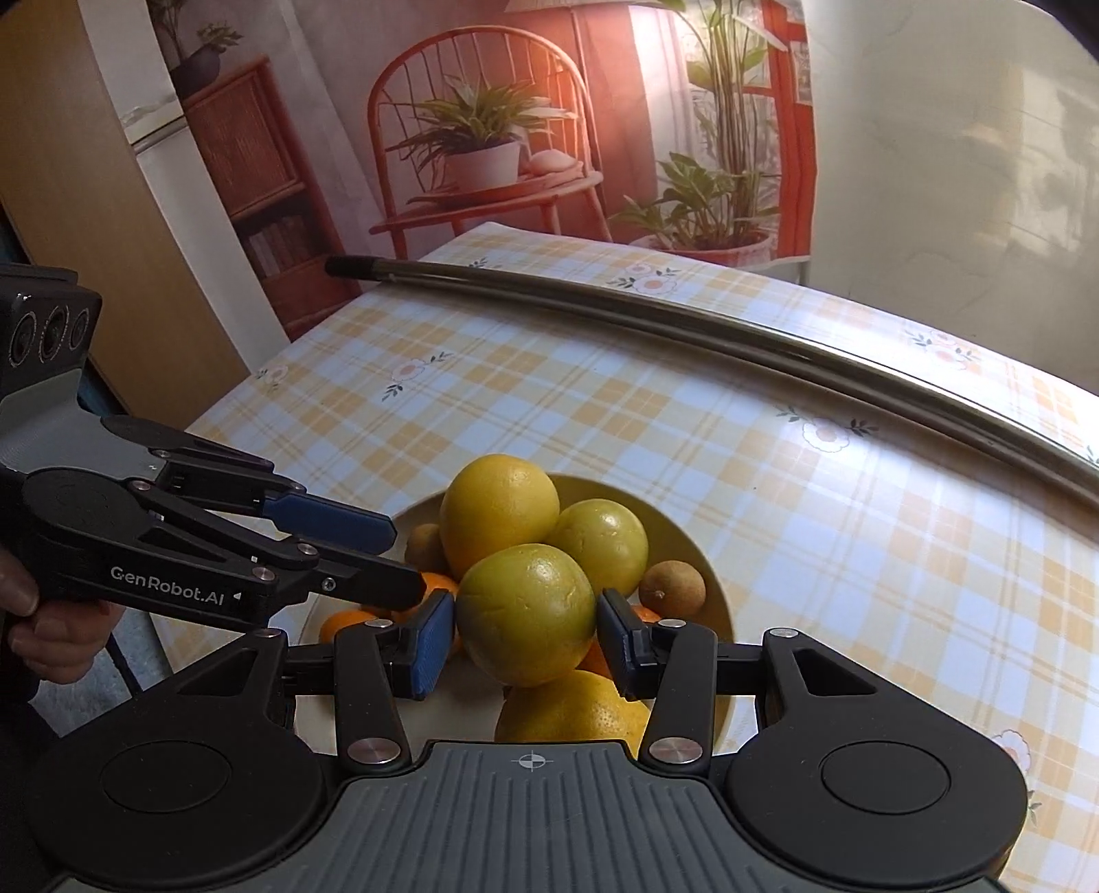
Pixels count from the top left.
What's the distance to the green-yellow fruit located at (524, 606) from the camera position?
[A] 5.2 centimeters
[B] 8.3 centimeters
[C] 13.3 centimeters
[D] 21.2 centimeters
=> [C]
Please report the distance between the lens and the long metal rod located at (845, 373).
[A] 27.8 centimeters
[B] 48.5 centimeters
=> [A]
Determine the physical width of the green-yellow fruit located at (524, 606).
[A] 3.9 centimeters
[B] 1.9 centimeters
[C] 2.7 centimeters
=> [A]
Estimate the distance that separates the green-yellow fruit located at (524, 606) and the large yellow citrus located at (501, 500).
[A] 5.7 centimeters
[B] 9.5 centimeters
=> [B]
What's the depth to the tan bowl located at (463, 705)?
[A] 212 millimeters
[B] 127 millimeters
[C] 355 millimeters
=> [A]
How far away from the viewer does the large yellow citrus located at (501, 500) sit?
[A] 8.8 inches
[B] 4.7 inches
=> [A]
